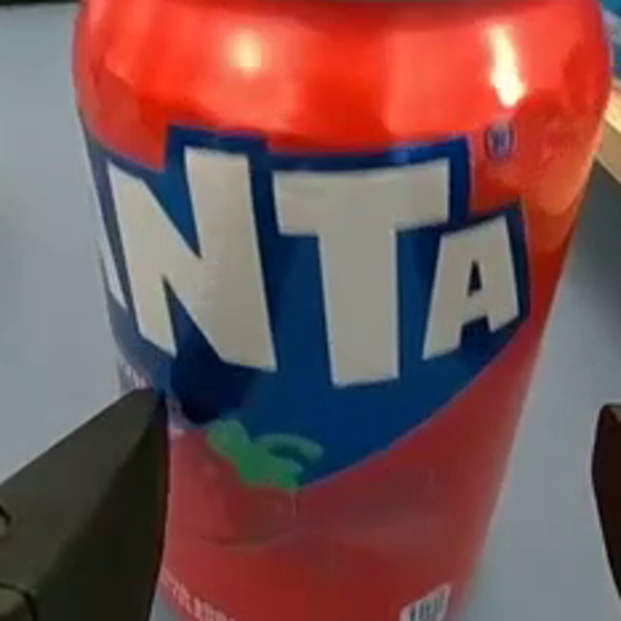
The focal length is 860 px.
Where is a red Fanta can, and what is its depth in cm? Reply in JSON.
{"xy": [345, 241], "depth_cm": 9.2}
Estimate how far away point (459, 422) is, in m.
0.11
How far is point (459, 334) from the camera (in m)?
0.10
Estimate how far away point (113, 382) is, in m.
0.20
